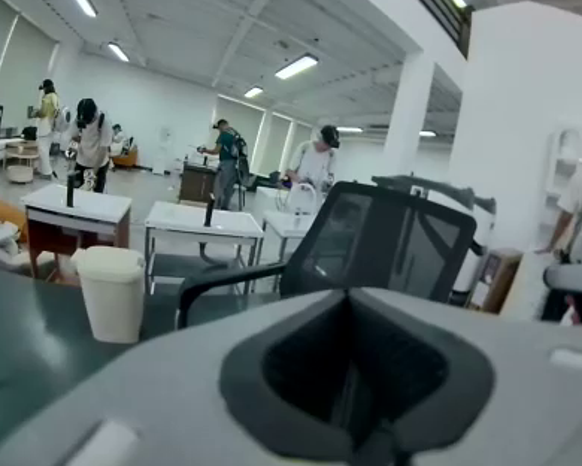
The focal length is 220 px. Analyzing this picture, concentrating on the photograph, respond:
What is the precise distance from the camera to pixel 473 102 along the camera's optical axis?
1.77 m

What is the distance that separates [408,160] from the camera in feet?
5.99

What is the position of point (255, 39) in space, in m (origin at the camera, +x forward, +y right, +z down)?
(2.551, -0.648, -2.735)

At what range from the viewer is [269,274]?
29.84 inches

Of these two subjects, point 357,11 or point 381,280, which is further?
point 357,11

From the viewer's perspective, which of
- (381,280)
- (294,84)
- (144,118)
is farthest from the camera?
(144,118)

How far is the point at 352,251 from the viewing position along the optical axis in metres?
0.67

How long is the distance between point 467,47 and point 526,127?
5.270ft

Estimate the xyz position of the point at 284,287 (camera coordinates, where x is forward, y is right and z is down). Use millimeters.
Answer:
(766, -24, 180)

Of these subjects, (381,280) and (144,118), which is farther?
(144,118)

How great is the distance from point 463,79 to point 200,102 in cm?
555.6

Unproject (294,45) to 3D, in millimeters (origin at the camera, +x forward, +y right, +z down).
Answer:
(2462, -58, -2563)

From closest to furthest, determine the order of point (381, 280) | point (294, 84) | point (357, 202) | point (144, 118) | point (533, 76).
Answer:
point (381, 280)
point (357, 202)
point (533, 76)
point (294, 84)
point (144, 118)

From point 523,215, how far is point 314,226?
83.20 inches

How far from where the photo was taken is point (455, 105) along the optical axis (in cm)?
268.9

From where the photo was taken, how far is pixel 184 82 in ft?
15.07

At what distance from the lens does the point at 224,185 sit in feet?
12.32

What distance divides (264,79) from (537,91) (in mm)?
4891

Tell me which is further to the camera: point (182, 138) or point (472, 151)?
point (182, 138)

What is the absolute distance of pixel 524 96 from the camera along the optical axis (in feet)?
4.04

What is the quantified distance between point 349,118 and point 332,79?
1.86m

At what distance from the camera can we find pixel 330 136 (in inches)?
74.84

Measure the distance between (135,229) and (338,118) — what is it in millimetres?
5073
